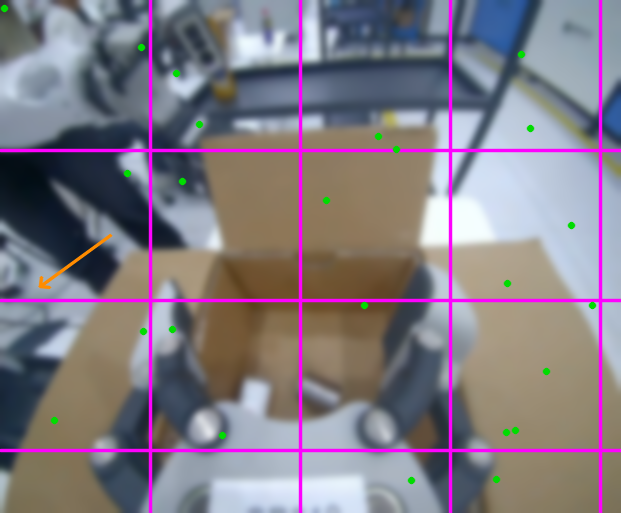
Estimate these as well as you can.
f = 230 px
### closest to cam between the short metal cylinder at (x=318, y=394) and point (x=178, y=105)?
point (x=178, y=105)

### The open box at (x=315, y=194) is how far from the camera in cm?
22.7 cm

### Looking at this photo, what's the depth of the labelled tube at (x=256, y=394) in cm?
29.1 cm

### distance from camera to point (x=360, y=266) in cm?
26.9 cm

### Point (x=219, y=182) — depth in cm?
23.1 cm

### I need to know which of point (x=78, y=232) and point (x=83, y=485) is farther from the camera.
point (x=78, y=232)

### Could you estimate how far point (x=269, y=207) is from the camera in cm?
23.9 cm

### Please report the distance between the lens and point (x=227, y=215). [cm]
24.8 cm

